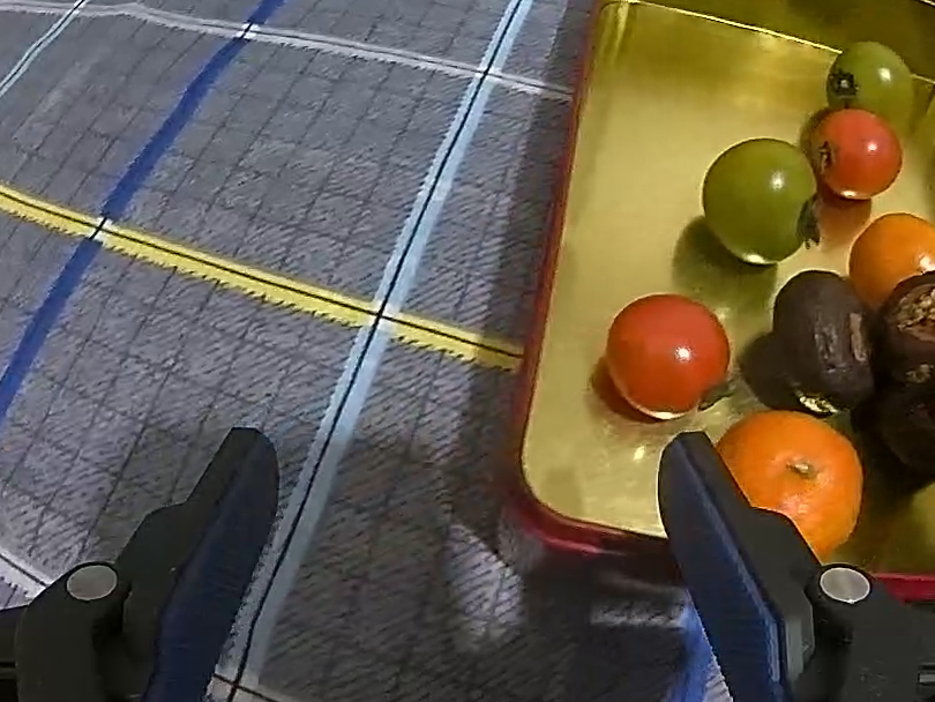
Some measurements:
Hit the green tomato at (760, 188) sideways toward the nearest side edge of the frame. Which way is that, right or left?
right
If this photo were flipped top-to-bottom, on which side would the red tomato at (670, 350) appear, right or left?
right
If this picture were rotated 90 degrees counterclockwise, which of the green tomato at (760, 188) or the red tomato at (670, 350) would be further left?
the green tomato
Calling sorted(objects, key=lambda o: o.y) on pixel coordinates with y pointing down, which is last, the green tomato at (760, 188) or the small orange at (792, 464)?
the small orange
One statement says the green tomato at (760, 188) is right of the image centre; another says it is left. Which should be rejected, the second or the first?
the second
